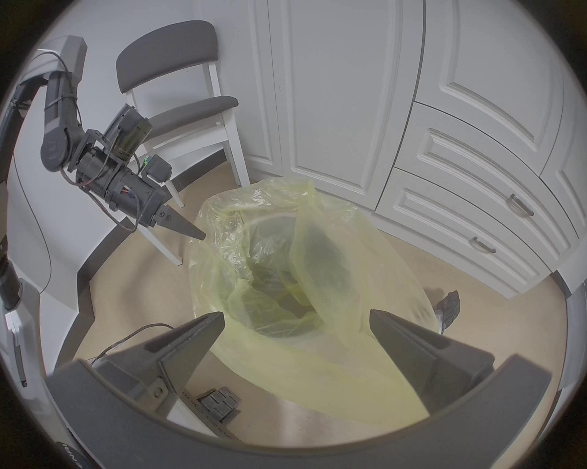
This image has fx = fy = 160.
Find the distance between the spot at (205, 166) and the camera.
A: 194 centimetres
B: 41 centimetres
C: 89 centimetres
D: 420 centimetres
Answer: C: 89 centimetres
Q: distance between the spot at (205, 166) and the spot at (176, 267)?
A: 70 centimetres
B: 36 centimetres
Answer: A: 70 centimetres
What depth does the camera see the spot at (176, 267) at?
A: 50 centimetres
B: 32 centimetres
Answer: A: 50 centimetres
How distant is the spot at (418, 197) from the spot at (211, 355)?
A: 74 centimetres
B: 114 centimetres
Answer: A: 74 centimetres
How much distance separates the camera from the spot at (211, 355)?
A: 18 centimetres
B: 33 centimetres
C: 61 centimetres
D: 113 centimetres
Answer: B: 33 centimetres
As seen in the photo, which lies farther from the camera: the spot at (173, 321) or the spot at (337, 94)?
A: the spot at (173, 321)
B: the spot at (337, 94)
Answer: A: the spot at (173, 321)
